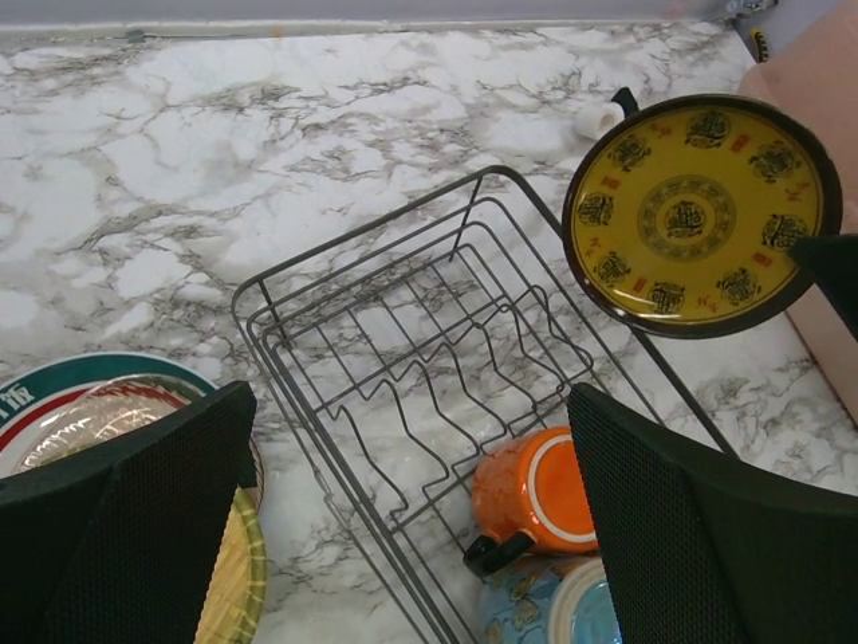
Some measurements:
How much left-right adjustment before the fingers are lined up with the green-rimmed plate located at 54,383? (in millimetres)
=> 253 mm to the left
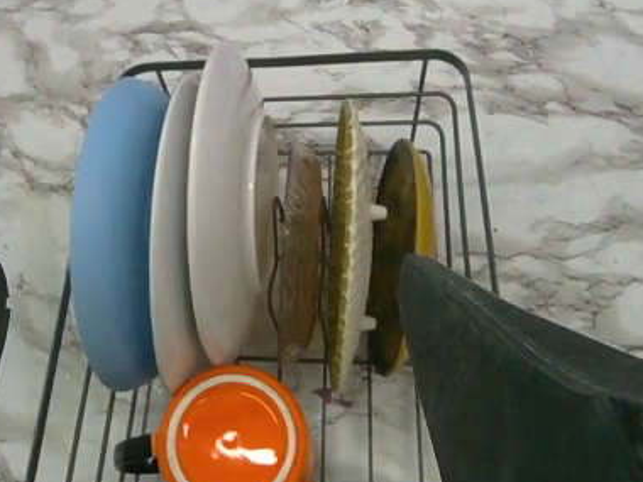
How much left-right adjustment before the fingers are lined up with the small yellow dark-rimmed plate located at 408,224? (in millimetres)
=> 106 mm to the right
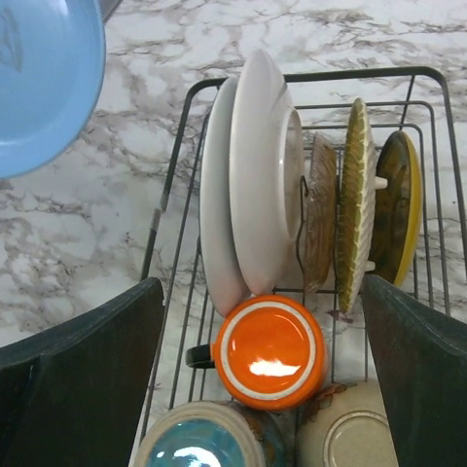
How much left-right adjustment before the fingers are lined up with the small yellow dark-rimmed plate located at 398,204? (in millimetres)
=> 96 mm to the right
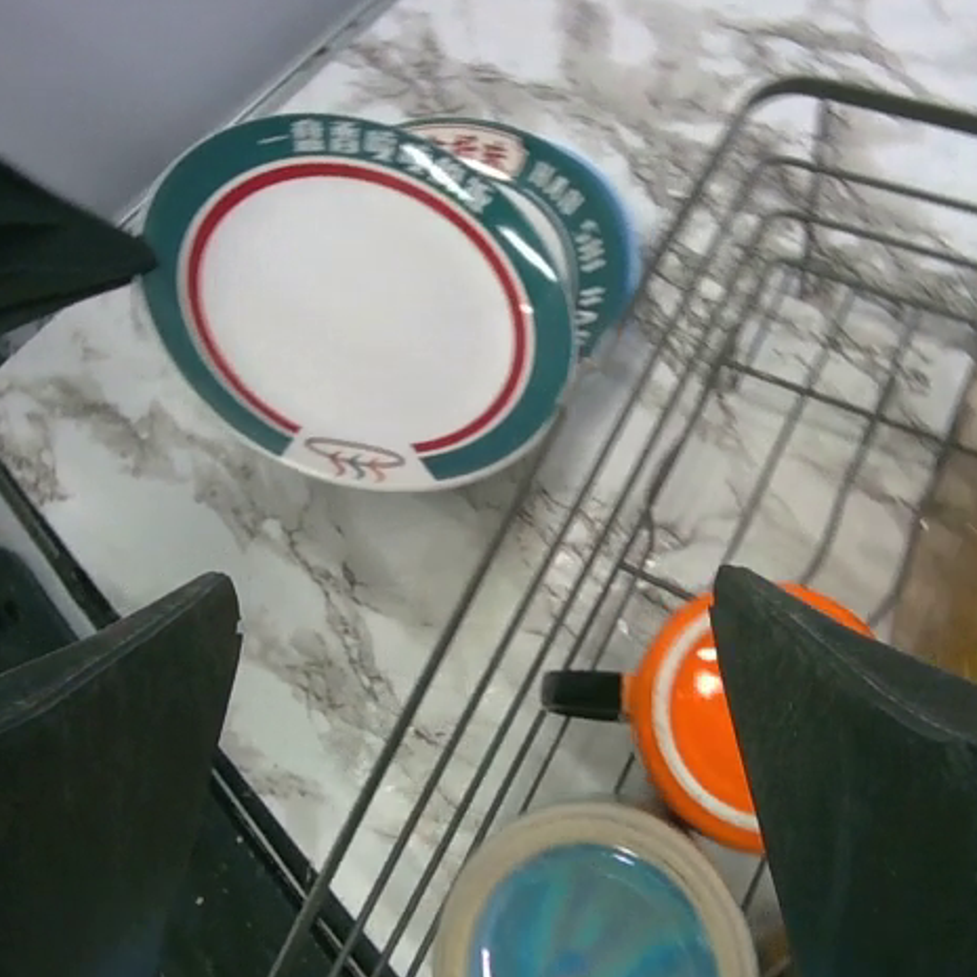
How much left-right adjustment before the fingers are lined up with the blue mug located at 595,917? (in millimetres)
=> 29 mm to the right
